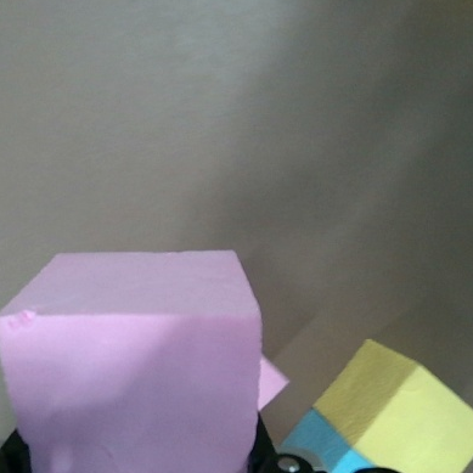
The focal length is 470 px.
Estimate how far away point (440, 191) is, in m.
0.312
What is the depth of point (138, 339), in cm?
10.9
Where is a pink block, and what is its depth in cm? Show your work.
Location: (130, 352)
Edge pixels: (7, 387), (258, 387)
Apparent size = 258 - 7 = 251 px
True size ≈ 6.1 cm
Distance = focal length × true size / apparent size = 470 × 6.1 / 251 = 11.4 cm
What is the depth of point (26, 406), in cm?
11.7
